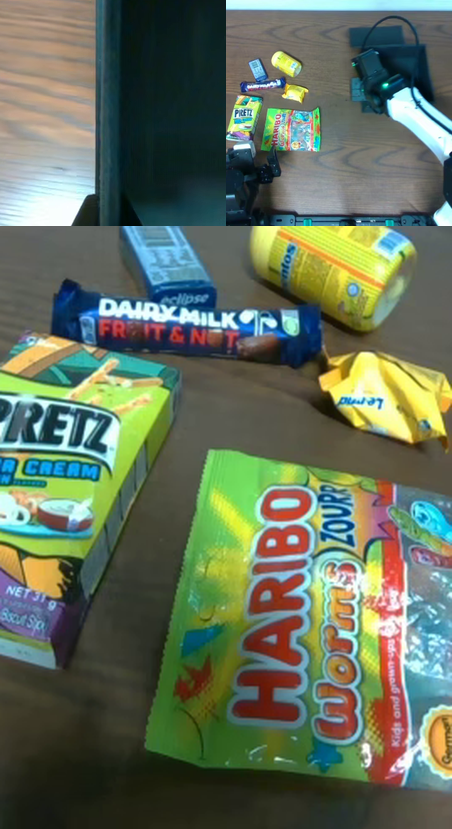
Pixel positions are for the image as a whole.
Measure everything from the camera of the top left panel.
Taking 90 mm as the threshold, is the surface at (209, 213) beyond it from the camera? Answer yes or no. yes
How far into the scene is the surface at (166, 172), counting from the camera? Report lengths in mm. roughly 143 mm
Between the surface at (207, 164) and the surface at (45, 43), what's the distance? Report lengths in mm. roughly 144 mm
How far does the surface at (207, 164) lie from the point of view of this shot? Report lengths in mm. roughly 143 mm
How far do you reckon the surface at (59, 199) is from the surface at (166, 172)? Report lengths in mm. roughly 94 mm
